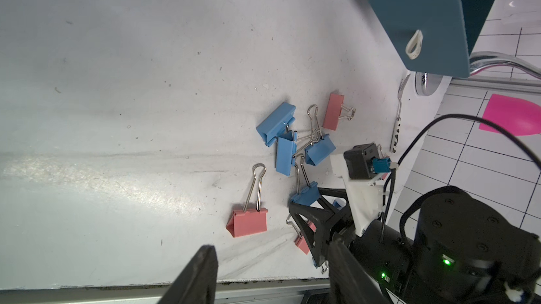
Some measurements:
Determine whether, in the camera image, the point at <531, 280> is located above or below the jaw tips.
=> Below
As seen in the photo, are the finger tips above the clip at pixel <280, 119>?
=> No
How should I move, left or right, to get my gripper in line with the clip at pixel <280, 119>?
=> Right
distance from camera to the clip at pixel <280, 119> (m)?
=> 0.258 metres
